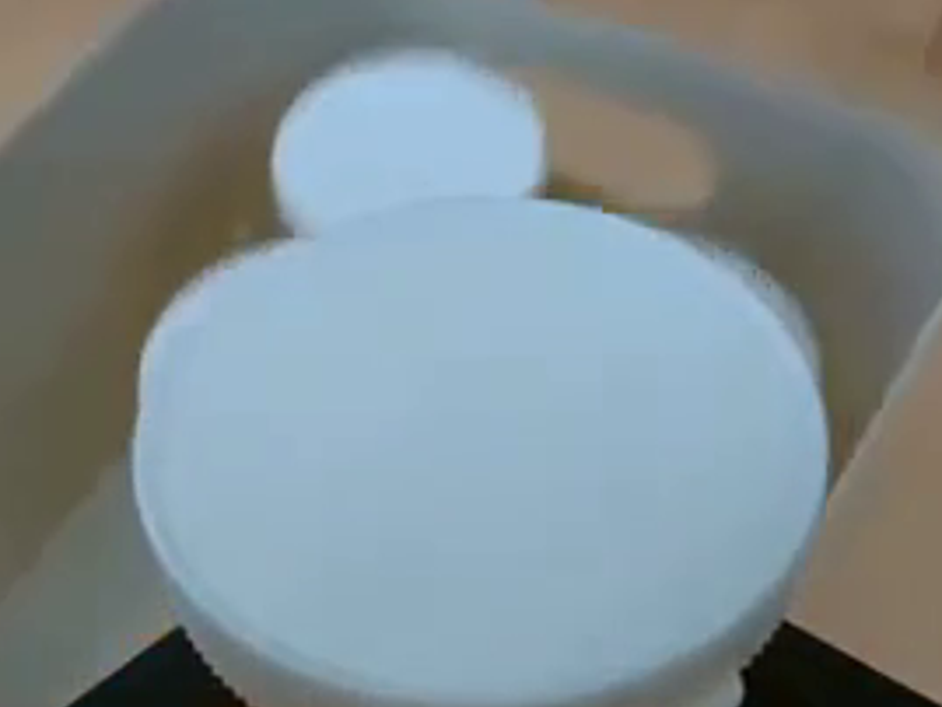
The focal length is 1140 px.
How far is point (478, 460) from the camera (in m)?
0.074
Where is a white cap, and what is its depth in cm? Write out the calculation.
Location: (481, 428)
Edges: (142, 408), (798, 554)
Apparent size = sqrt((798 - 142)^2 + (554 - 408)^2) = 672 px
Physical size ≈ 4.3 cm
Depth = focal length * physical size / apparent size = 1140 * 4.3 / 672 = 7.3 cm
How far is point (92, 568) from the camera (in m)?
0.236
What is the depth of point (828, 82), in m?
0.289
